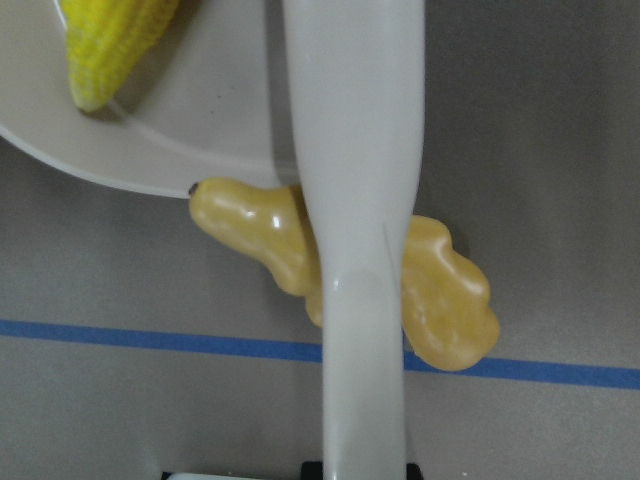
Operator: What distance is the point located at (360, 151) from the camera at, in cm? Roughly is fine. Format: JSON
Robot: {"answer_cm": 11}
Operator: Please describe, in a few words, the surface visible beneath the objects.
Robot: A flat grey surface
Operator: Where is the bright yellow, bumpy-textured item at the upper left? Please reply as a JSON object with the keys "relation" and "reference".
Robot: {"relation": "in", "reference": "pale dish"}
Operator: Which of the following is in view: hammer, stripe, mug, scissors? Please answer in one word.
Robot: Stripe
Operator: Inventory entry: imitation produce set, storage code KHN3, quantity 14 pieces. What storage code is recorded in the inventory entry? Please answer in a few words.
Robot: KHN3
